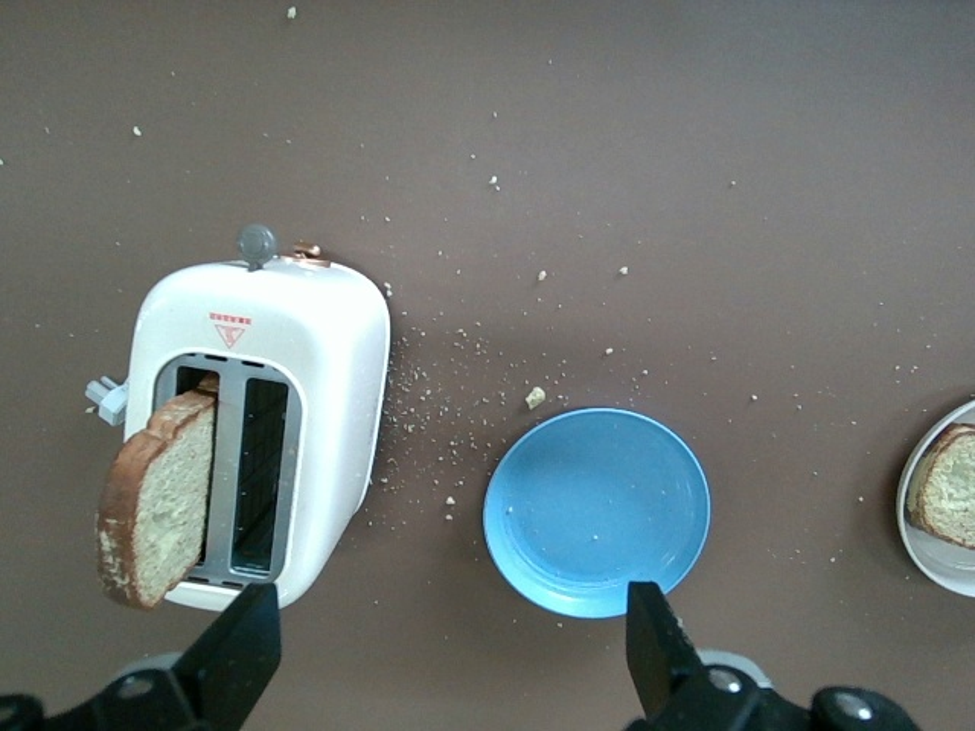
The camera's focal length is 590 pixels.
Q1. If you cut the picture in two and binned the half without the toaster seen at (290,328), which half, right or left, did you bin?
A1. Right.

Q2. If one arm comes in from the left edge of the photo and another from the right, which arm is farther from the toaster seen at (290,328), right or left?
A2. Right.

